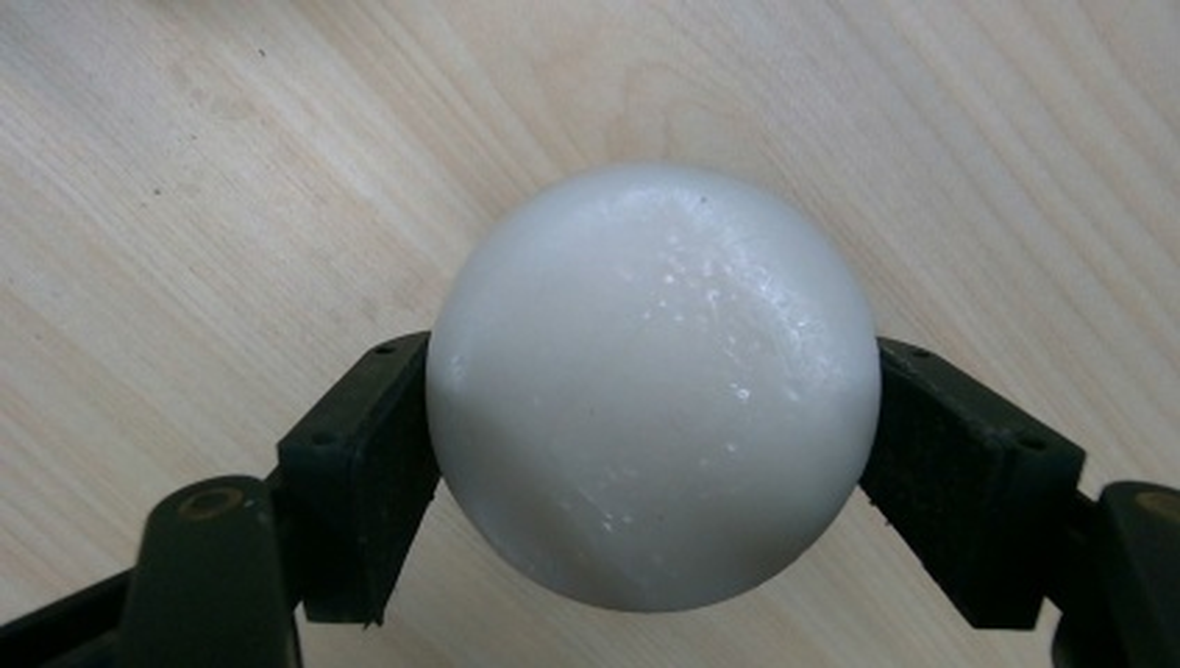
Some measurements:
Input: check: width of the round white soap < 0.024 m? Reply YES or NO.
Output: NO
